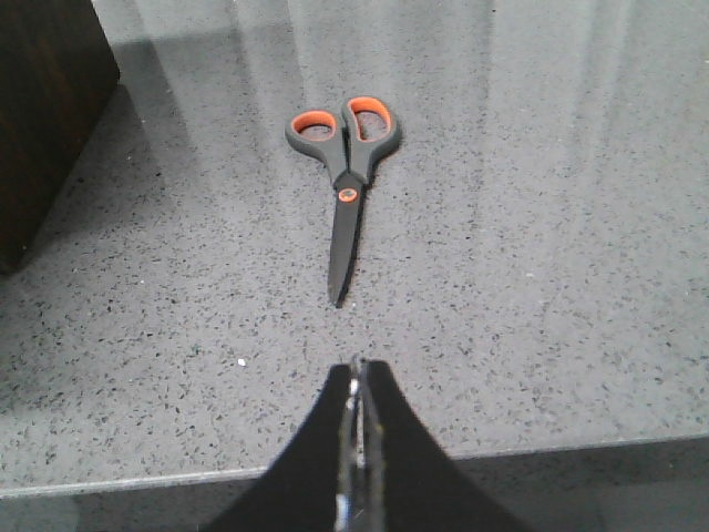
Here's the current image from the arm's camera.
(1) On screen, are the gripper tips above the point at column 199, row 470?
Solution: Yes.
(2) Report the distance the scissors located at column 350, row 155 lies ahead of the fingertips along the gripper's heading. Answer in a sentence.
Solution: The approach-axis offset between the TCP and the scissors located at column 350, row 155 is 25.1 centimeters.
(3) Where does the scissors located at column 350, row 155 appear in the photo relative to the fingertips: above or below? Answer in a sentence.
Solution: The scissors located at column 350, row 155 appears above the fingertips in the photo.
